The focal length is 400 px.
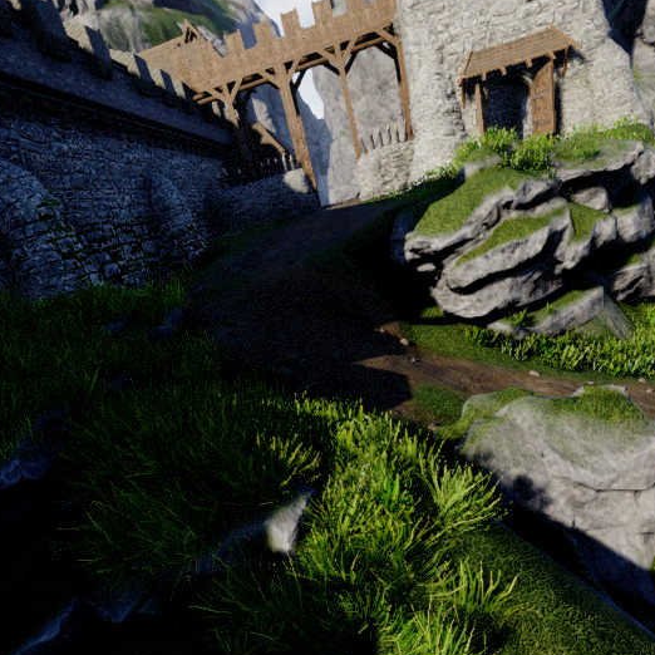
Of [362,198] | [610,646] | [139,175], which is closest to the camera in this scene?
[610,646]

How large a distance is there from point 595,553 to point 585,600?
2.99 metres

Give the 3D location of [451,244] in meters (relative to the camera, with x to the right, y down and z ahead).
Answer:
(4.07, -2.72, 13.64)

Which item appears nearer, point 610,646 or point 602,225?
point 610,646

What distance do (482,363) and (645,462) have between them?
6916 millimetres

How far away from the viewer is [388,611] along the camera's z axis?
3881 mm

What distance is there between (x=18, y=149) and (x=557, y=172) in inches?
780

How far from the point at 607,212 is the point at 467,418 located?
1341 centimetres

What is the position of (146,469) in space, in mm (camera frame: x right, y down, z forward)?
(-2387, 1882, 5091)

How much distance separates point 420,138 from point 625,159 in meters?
13.1

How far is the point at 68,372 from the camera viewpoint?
279 inches

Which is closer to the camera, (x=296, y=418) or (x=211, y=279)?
(x=296, y=418)

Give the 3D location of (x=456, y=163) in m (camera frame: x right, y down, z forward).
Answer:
(5.39, -6.84, 17.58)

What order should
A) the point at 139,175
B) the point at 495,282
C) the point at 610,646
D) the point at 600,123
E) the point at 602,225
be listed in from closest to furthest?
the point at 610,646
the point at 495,282
the point at 602,225
the point at 139,175
the point at 600,123

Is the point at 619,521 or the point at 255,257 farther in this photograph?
the point at 255,257

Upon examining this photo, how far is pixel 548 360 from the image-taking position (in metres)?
13.8

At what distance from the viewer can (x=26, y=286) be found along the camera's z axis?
1298cm

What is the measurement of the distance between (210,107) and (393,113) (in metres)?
31.4

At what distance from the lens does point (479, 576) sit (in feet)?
13.6

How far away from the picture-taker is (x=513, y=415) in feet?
23.9

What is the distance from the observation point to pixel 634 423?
6675 millimetres

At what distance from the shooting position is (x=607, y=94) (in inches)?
919

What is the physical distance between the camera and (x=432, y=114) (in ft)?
81.5
